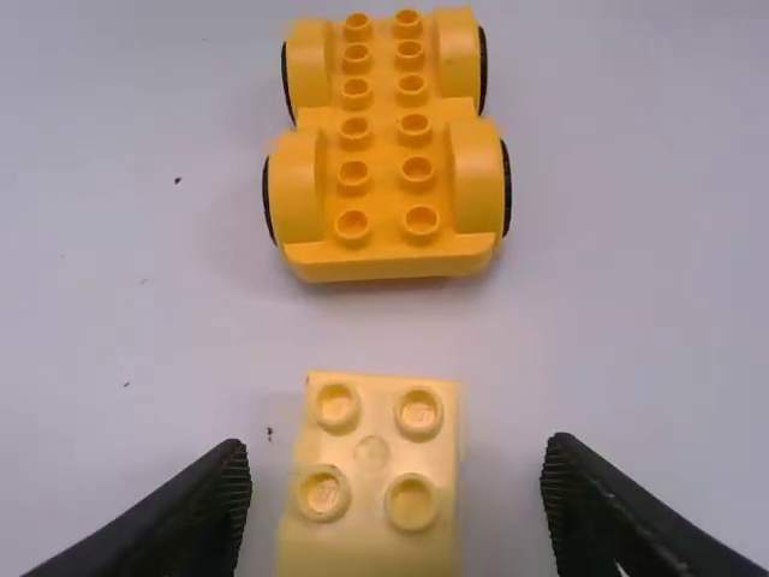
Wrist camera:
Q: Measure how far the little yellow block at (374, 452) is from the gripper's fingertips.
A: 0.4 inches.
